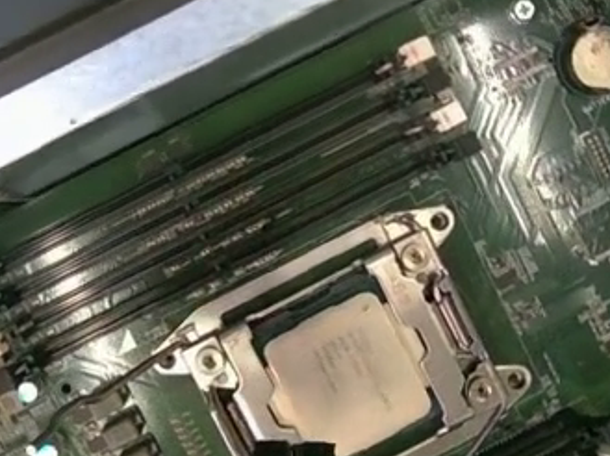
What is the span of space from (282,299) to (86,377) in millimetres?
65

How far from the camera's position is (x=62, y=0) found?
0.235 feet

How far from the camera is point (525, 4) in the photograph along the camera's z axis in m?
0.228

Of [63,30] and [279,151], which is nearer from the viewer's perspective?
[63,30]

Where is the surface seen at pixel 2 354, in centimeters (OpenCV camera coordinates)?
(-8.6, 3.6, 20.4)

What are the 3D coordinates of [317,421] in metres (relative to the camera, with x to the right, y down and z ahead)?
(0.004, 0.058, 0.225)

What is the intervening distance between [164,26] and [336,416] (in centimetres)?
17.1

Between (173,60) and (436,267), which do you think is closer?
(173,60)

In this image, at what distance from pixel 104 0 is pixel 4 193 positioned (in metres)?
0.157

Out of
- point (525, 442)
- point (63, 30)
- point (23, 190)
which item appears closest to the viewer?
point (63, 30)

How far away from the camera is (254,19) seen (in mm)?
75

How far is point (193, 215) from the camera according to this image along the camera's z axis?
0.222 meters

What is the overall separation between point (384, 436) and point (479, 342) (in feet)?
0.134

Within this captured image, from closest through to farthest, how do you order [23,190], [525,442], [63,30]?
1. [63,30]
2. [23,190]
3. [525,442]

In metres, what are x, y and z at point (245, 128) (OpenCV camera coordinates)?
(-0.018, -0.030, 0.222)

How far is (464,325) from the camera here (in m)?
0.231

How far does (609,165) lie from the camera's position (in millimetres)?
237

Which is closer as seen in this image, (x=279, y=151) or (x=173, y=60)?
(x=173, y=60)

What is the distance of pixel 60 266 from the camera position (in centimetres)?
21.9

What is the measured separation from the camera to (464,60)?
0.229m

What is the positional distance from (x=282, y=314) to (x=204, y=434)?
0.148 feet

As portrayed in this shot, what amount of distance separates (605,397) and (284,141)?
0.130 meters

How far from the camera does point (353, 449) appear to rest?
226mm
